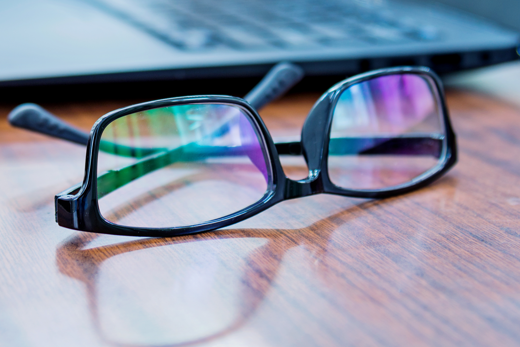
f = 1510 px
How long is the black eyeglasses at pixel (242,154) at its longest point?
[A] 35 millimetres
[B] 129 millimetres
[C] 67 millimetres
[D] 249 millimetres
B

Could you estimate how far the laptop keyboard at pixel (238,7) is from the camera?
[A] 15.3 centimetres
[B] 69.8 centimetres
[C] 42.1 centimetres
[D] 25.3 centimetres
B

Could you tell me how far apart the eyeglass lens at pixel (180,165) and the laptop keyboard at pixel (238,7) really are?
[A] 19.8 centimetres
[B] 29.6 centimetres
A

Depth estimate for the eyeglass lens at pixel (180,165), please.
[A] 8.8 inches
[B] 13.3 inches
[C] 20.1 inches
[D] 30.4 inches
C

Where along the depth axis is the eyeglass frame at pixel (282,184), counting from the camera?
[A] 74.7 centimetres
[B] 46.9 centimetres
B

